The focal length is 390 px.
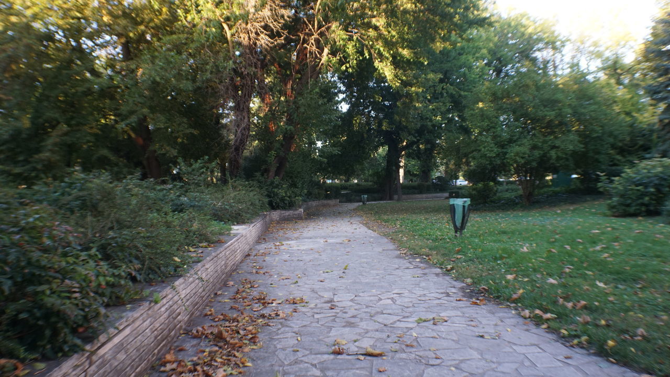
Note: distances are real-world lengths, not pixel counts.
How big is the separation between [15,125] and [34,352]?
11.6m

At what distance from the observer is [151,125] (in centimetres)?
1510

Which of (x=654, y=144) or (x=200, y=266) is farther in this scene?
(x=654, y=144)

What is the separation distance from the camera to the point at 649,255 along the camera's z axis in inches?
248

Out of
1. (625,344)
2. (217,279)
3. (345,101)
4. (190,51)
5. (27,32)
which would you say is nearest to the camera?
(625,344)

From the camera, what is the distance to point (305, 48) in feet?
59.5

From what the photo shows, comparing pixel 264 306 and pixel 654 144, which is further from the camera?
pixel 654 144

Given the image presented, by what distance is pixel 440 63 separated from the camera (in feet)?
79.4

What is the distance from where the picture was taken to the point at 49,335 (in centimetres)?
249

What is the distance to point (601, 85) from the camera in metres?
18.2

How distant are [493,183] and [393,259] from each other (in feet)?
58.8

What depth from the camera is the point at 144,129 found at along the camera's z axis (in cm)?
1800

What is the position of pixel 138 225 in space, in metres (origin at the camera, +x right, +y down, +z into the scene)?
(-2.31, 0.44, 4.59)

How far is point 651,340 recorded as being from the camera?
360 centimetres

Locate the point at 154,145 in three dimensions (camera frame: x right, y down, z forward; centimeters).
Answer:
(-755, -180, 1622)

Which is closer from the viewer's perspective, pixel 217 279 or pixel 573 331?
pixel 573 331

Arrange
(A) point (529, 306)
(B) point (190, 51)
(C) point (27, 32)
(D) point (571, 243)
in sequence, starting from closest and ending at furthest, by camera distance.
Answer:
(A) point (529, 306) → (D) point (571, 243) → (C) point (27, 32) → (B) point (190, 51)

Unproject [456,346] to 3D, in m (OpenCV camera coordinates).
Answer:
(1.21, 1.58, 3.89)

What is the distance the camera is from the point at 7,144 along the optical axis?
1210 cm

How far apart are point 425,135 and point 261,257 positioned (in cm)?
1902

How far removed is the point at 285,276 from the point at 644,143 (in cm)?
1916

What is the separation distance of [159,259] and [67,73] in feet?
40.5

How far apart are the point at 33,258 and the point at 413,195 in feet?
127
